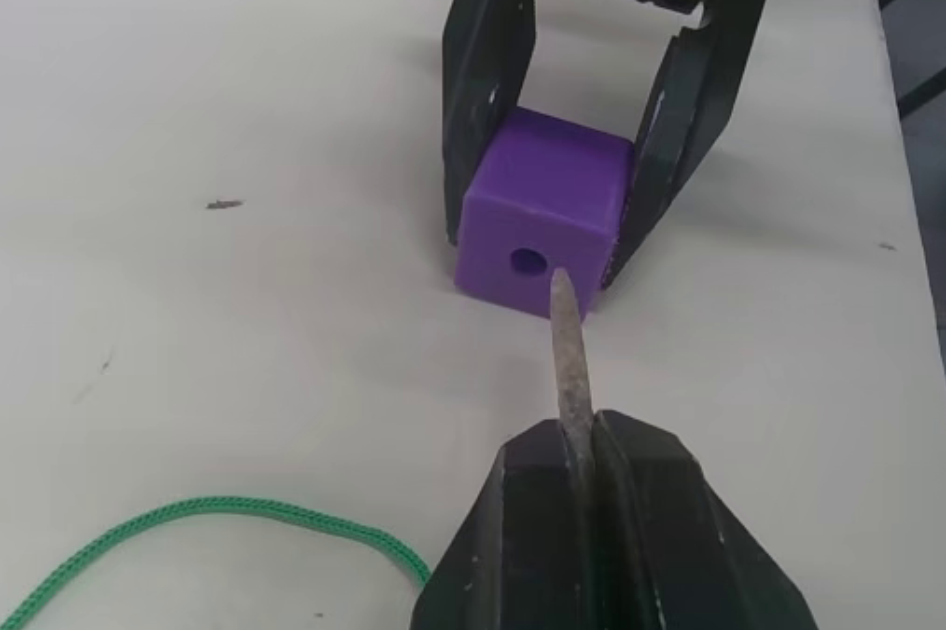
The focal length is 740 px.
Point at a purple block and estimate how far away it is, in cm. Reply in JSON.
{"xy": [542, 211], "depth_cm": 14.5}
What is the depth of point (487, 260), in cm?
15.6
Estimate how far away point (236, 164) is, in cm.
18.4
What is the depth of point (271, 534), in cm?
13.0
